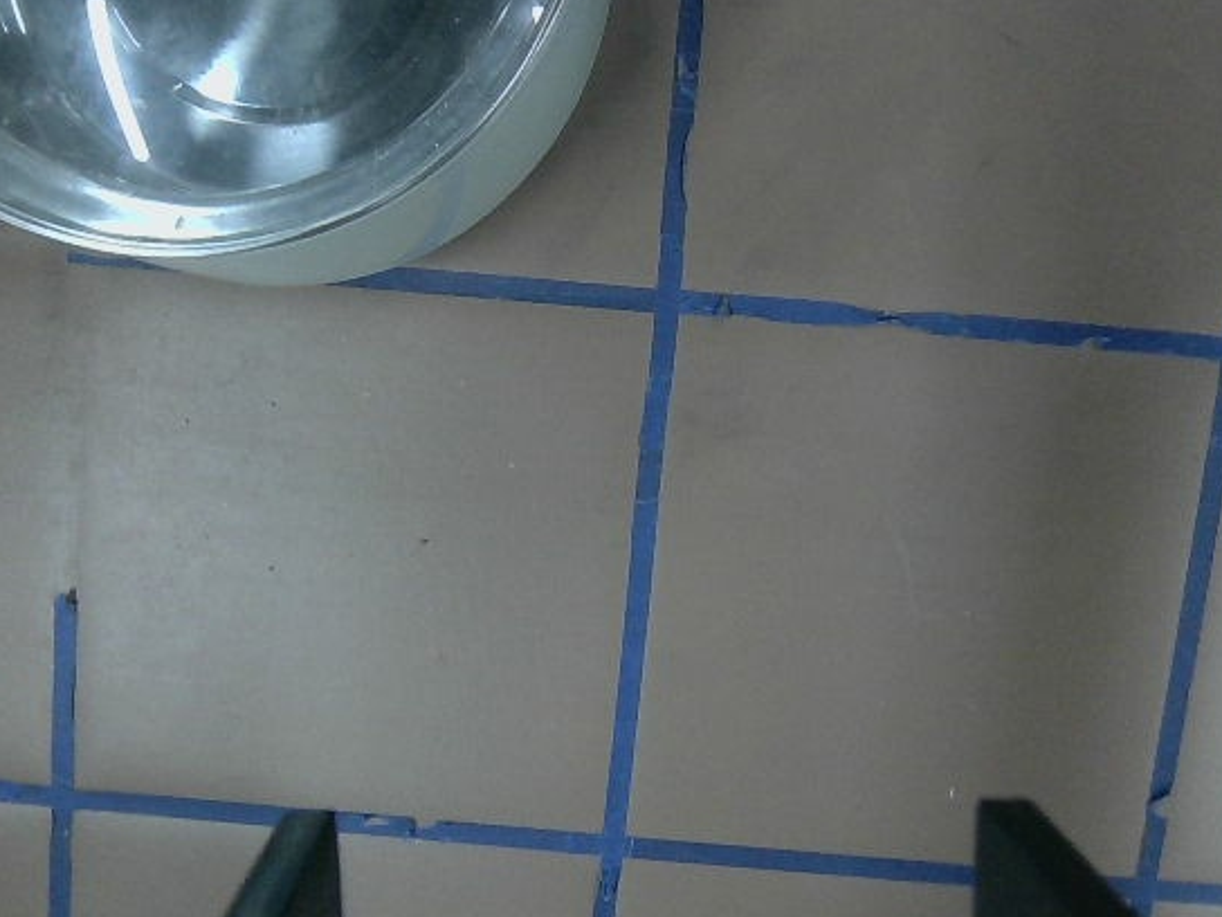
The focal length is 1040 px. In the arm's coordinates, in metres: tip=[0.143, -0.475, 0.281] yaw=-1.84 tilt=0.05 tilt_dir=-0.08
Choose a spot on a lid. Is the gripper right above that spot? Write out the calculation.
Lid: pixel (232, 57)
Where the gripper would land: (610, 546)
Error right in the picture ≈ -0.138 m
Error up in the picture ≈ 0.193 m
Picture right, in the arm's axes = (cos(yaw), sin(yaw)) = (cos(-1.84), sin(-1.84)) = (-0.266, -0.964)
Picture up, in the arm's axes = (-sin(yaw), cos(yaw)) = (0.964, -0.266)
Move = error right × picture right + error up × picture up = -0.138 × (-0.266, -0.964) + 0.193 × (0.964, -0.266) = (0.223, 0.082) m
New position = tip + move = (0.143, -0.475) + (0.223, 0.082) = (0.366, -0.393) m
Distance to move = √(0.223² + 0.082²) = 0.238 m
Lined up (within 0.02 m)? 0.238 ≥ 0.02, so no
